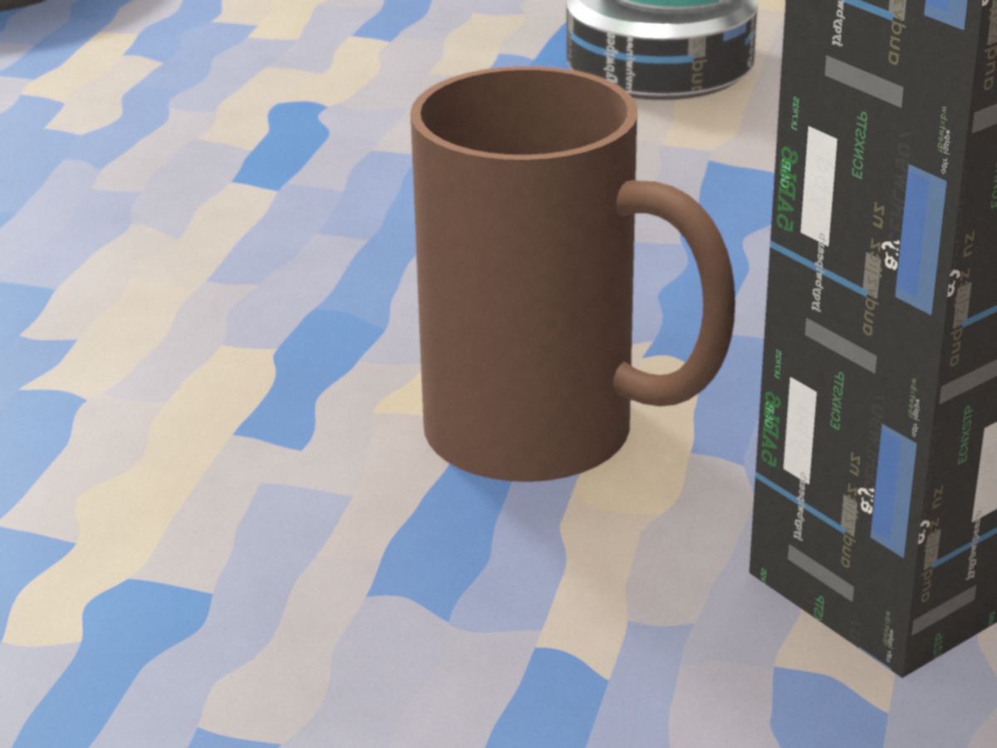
In this picture, how far from the camera is point column 611, row 167? Reply in plain English. About 57.7 cm.
What's the depth of the mug at pixel column 542, row 272 in this frame? Reply in plain English. Maybe 58.3 cm.
How far from the camera would you say the can at pixel column 662, row 47 is? Reply in plain English. Roughly 85.2 cm from the viewpoint.
From where the camera stands, is point column 673, row 679 or point column 341, row 211 closer? Reply in plain English. Point column 673, row 679, I think.
What is the true 3D distance from point column 611, row 373 to the mug at pixel column 542, row 272? Reply in plain English. roughly 4.9 cm
Compute the depth of point column 611, row 373 in camera coordinates. Reply in plain English. That's 61.5 cm.
Report the depth value at point column 644, row 155. Reply in plain English. Depth: 82.2 cm.
